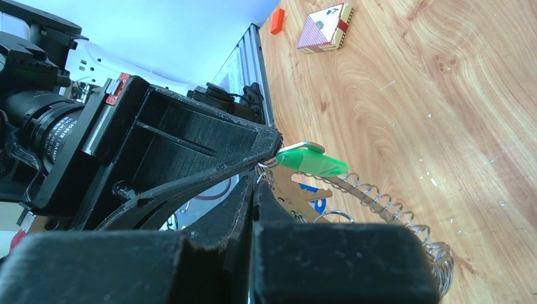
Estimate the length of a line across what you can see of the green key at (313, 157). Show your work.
Physical size ≈ 1.8 cm
Endpoints: (309, 174), (317, 144)
Size in the image = √((317 − 309)² + (174 − 144)²) = 31 px
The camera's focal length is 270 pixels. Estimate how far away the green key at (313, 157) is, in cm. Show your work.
Depth = focal length × physical size ÷ size in the image = 270 × 1.8 ÷ 31 = 15.7 cm
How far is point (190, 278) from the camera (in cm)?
4.4
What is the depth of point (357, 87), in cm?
37.4
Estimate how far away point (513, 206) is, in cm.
21.3
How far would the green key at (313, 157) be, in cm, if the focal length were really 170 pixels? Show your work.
Depth = focal length × physical size ÷ size in the image = 170 × 1.8 ÷ 31 = 9.9 cm
